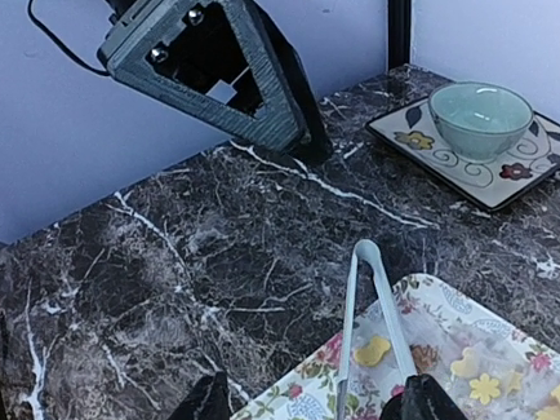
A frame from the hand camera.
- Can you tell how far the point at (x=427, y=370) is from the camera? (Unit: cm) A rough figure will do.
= 29
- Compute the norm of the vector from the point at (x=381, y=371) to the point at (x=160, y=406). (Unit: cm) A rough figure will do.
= 17
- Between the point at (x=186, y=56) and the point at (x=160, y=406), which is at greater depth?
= point at (x=160, y=406)
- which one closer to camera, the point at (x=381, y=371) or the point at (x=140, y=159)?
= point at (x=381, y=371)
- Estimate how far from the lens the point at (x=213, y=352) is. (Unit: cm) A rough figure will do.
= 34
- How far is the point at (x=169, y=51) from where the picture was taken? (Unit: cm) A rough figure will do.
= 17
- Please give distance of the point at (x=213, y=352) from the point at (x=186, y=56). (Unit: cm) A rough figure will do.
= 24
